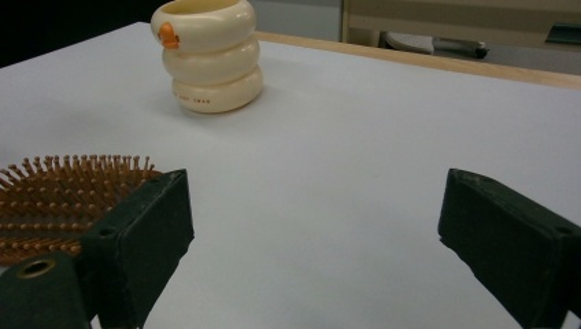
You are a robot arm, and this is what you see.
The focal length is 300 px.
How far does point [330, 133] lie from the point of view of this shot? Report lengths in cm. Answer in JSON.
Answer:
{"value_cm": 28.2}
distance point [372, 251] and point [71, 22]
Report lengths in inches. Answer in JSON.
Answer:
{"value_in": 60.6}
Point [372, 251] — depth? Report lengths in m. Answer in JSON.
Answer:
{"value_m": 0.184}
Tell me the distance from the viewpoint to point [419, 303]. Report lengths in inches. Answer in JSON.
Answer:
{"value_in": 6.2}
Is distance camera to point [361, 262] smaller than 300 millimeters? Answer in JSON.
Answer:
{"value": true}
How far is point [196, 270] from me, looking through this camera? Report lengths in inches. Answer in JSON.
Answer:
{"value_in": 7.1}
